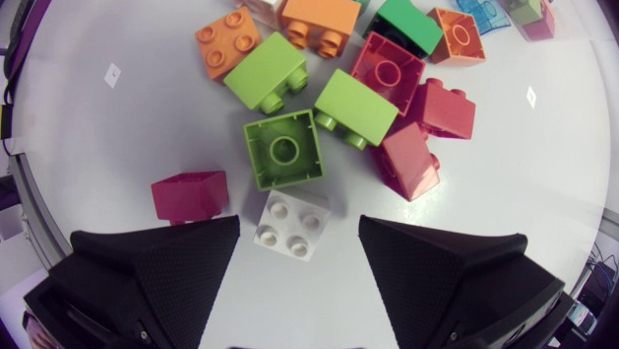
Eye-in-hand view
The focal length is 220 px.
From where the camera is, is the white brick located at (x=290, y=224) the more distant one compared to the spot at pixel (x=438, y=94)? Yes
Give the depth of the dark pink brick located at (x=188, y=194) relative to the camera. A rough figure will do. Use a full sentence. The range from the camera to the dark pink brick located at (x=188, y=194) is 9 cm.
depth from camera for the spot at pixel (x=405, y=298)
A rough figure will do. Use a full sentence. In camera coordinates, the spot at pixel (x=405, y=298) has a depth of 7 cm.
Guess how far the spot at pixel (x=473, y=143) is from the lens. A rough figure will do. Use a full sentence. The spot at pixel (x=473, y=143) appears at a camera distance of 12 cm.
